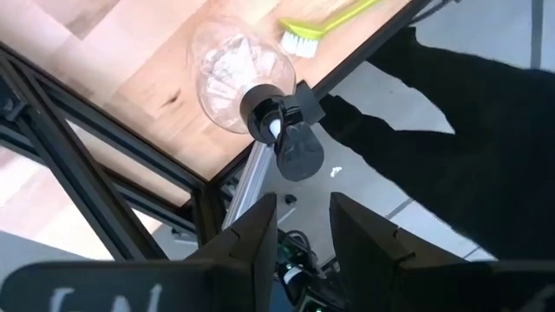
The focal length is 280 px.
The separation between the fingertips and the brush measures 218 mm.
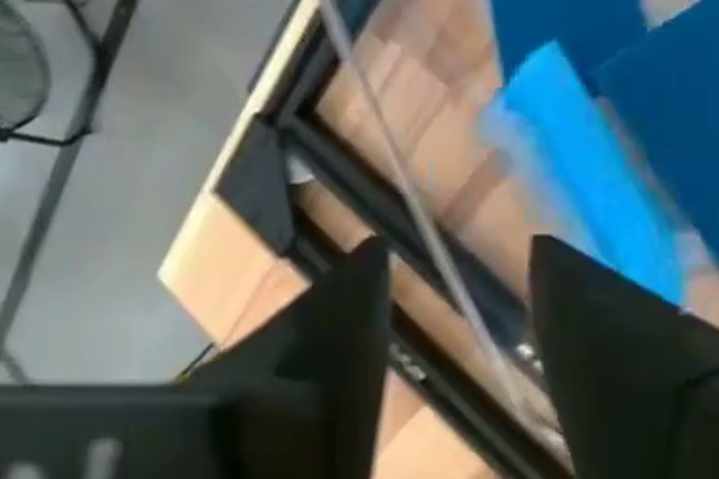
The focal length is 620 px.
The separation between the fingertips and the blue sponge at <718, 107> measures 164 mm.
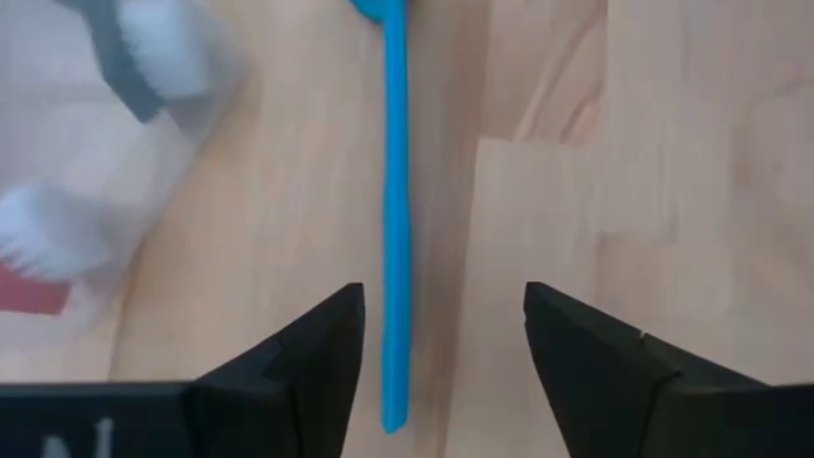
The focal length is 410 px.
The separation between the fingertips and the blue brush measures 52 mm.
